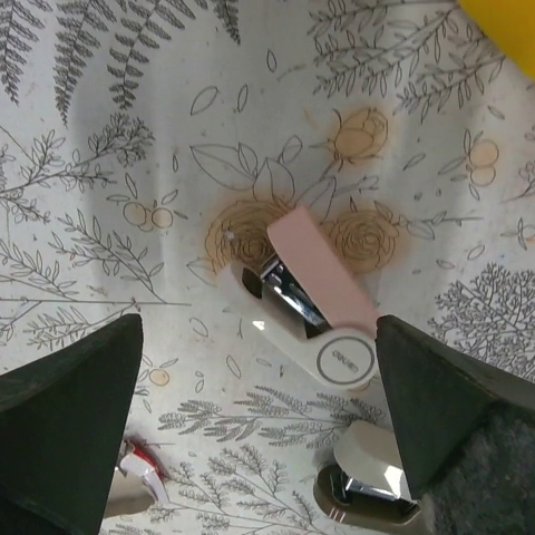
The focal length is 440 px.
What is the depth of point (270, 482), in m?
0.224
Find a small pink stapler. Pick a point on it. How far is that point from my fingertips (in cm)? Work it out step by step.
Where the fingertips would meet: at (258, 327), depth ≈ 14.9 cm
Small pink stapler: at (307, 303), depth ≈ 15.7 cm
Forward = object depth − fingertip depth = 15.7 − 14.9 = 0.8 cm
Right of the fingertips ≈ 1.7 cm
Down from the fingertips ≈ -0.7 cm
Straight-line distance = √(forward² + right² + down²) = √(0.8² + 1.7² + (-0.7)²) = 2.0 cm
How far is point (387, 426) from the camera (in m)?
0.207
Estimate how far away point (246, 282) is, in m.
0.157
